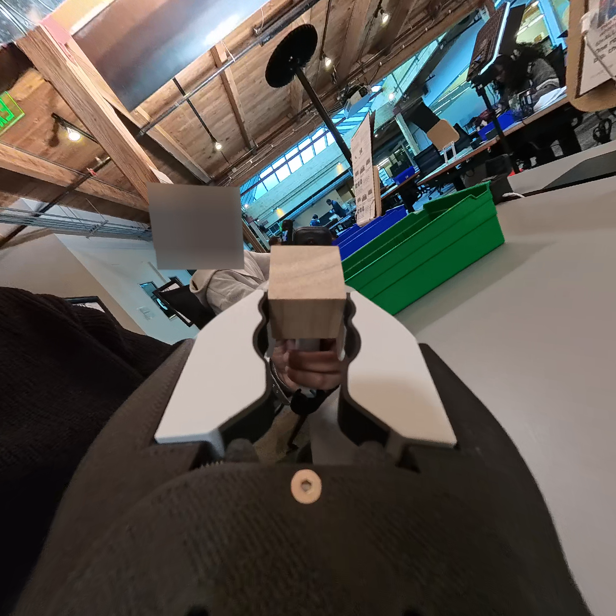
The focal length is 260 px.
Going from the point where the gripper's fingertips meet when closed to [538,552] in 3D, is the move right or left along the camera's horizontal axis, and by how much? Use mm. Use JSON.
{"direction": "right", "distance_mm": 41}

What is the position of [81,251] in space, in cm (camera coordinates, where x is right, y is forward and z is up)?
(-316.6, 360.5, 79.0)

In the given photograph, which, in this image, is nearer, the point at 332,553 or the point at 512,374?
the point at 332,553

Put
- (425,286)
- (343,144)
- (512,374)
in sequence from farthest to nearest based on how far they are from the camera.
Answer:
(343,144), (425,286), (512,374)

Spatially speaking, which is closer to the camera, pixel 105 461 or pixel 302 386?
pixel 105 461

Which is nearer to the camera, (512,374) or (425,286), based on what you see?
(512,374)

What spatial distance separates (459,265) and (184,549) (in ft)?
1.599

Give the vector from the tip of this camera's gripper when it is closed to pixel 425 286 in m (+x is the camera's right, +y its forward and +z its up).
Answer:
(0.200, 0.291, 0.030)

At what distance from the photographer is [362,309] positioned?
4.44 inches

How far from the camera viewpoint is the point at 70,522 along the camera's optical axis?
0.048 metres

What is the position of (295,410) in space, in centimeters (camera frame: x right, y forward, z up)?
(-1.2, 25.9, -10.3)

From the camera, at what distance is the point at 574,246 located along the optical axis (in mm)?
312

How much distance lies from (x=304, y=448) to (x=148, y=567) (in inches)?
14.88

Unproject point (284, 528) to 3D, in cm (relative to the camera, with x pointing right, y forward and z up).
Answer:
(-0.4, 4.5, -3.8)

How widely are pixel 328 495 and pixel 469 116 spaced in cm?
669.8

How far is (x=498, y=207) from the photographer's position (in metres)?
0.590

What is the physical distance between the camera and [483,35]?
1.492 m

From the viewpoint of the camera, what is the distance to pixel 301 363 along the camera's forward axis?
0.238m

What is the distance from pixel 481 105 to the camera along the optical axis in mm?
4680

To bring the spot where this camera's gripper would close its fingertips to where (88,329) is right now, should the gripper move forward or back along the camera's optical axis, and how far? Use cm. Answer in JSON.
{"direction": "forward", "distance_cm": 19.5}

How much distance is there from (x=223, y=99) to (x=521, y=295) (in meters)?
5.251

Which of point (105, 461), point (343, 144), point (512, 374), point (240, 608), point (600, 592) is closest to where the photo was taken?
point (240, 608)

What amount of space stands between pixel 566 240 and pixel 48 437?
1.959ft

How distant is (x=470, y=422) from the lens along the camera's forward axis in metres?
0.068

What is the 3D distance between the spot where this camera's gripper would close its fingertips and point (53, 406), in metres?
0.272

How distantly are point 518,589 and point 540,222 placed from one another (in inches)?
21.07

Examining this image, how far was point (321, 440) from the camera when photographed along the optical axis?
0.968 feet
